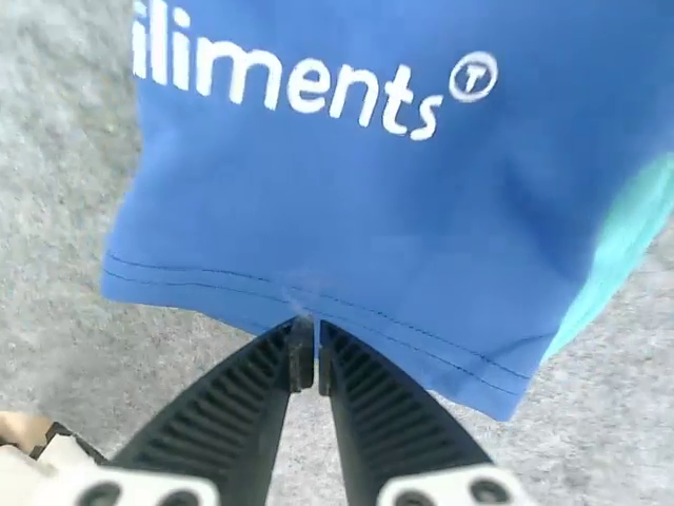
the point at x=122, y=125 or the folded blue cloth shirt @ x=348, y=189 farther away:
the point at x=122, y=125
